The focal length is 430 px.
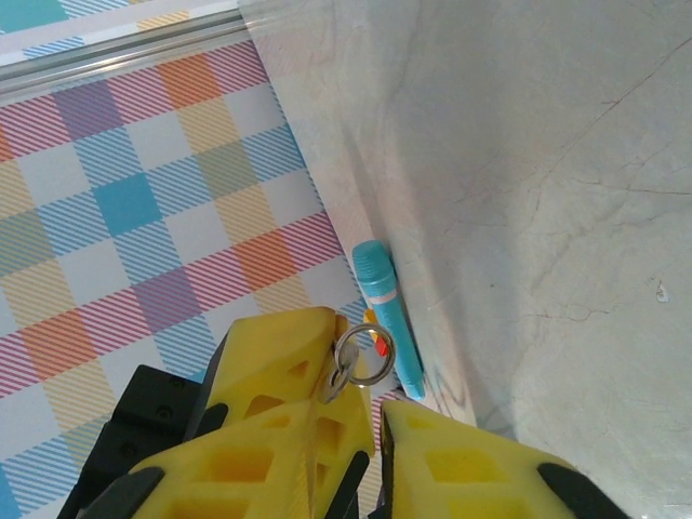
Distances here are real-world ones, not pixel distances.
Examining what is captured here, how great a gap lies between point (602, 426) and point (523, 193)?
0.163 meters

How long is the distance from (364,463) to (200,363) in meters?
0.634

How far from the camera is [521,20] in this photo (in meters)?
0.212

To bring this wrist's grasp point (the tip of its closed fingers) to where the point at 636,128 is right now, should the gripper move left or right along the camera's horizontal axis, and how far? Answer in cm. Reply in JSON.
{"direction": "right", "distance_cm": 12.5}

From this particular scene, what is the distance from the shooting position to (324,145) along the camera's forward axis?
0.573 m

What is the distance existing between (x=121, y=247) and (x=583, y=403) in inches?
26.73

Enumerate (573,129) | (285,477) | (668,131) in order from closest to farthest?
(285,477), (668,131), (573,129)

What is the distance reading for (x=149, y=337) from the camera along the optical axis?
691mm

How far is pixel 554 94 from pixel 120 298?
0.682 meters

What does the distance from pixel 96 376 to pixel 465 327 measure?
0.583 meters

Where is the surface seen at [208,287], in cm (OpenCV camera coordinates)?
(-22.5, 4.4, 71.8)

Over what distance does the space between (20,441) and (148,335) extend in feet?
0.773

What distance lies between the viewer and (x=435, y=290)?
0.434 metres

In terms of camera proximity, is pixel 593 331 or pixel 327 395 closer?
pixel 327 395

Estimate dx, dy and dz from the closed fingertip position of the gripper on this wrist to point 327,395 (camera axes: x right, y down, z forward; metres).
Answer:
(-0.005, 0.002, 0.026)

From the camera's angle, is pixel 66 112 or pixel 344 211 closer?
pixel 344 211

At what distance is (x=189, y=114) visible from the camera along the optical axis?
29.31 inches

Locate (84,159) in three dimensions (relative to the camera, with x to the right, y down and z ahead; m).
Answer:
(-0.426, -0.169, 0.700)

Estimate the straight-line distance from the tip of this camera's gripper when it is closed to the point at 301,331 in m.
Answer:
0.034

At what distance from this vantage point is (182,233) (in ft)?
2.362

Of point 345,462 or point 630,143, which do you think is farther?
point 630,143

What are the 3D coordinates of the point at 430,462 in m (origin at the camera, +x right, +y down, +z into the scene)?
(0.015, 0.033, 0.070)

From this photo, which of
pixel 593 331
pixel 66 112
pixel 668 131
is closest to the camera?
pixel 668 131

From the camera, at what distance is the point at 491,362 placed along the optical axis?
15.09 inches

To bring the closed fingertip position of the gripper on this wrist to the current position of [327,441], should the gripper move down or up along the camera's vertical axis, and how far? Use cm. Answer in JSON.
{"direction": "down", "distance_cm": 1.8}

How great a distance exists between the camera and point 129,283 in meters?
0.693

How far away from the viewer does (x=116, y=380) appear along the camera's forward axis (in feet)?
2.208
